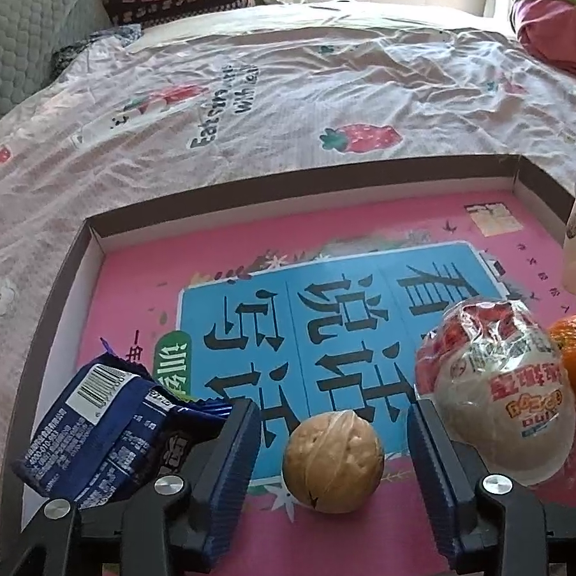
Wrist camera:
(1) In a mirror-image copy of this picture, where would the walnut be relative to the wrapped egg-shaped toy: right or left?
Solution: right
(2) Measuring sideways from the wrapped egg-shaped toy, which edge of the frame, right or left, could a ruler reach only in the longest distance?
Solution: left
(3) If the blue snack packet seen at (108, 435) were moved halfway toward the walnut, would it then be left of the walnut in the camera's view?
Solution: yes
